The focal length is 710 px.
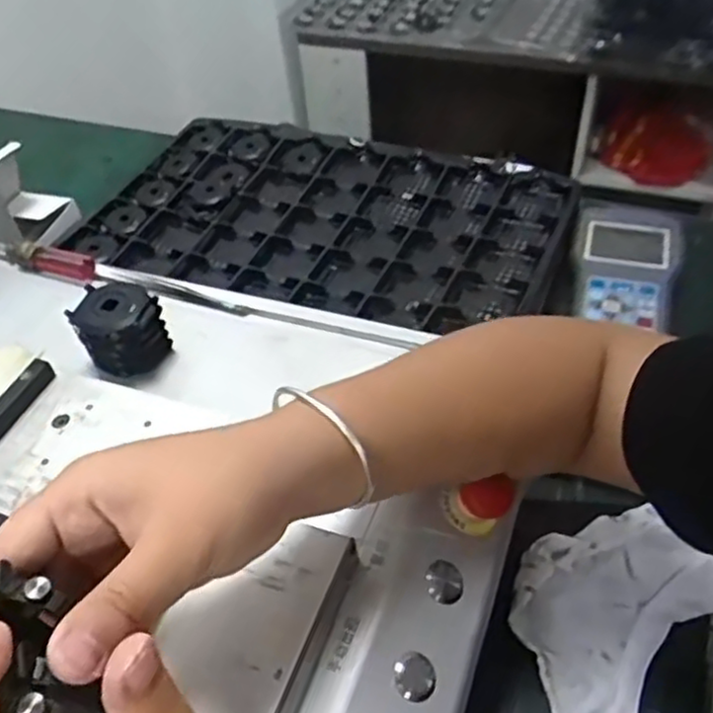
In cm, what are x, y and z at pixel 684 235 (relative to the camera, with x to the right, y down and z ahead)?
(34.0, -12.5, 73.4)

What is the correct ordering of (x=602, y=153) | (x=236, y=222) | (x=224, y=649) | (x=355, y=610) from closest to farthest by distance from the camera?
(x=224, y=649), (x=355, y=610), (x=236, y=222), (x=602, y=153)

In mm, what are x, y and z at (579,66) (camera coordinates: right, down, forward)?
(471, -613, 1500)

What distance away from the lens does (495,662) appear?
1.539 feet

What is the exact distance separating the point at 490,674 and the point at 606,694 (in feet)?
0.241

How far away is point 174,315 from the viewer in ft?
1.670

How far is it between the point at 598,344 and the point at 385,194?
456 mm

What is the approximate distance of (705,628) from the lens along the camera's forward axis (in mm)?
479

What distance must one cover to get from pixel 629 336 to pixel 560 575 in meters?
0.185

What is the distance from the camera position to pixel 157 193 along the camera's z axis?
0.828 m

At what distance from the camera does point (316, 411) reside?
0.986 ft

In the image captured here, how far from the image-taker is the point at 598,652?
47.0 centimetres

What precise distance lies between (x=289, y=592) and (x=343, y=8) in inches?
60.30

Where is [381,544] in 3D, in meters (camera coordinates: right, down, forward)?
(0.013, 0.099, 0.372)

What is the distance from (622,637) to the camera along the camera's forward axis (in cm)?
47.3

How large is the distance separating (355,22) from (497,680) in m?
1.392

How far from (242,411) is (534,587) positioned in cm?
23.3

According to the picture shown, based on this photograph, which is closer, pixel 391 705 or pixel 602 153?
pixel 391 705

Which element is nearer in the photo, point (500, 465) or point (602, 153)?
point (500, 465)

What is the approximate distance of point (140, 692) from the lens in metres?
0.194

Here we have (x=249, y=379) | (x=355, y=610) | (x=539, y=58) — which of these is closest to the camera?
(x=355, y=610)

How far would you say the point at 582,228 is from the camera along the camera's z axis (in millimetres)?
738
